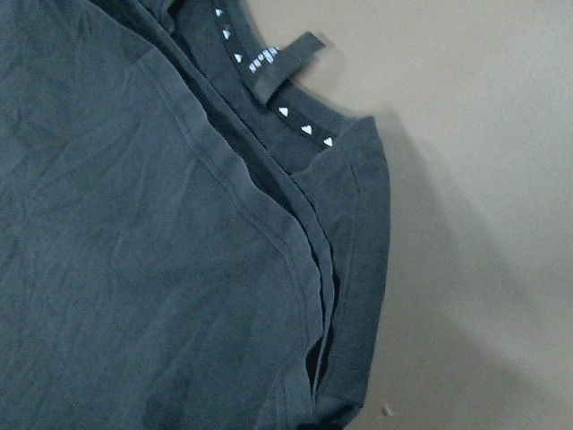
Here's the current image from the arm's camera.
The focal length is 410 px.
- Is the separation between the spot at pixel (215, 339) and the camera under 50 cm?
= Yes.
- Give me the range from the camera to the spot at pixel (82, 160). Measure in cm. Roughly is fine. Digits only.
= 32
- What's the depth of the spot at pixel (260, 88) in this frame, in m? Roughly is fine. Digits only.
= 0.27
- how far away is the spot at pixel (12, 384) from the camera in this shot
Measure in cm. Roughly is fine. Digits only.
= 29
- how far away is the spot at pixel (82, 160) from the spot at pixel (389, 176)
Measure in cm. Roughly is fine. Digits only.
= 23
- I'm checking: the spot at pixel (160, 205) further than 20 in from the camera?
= No.
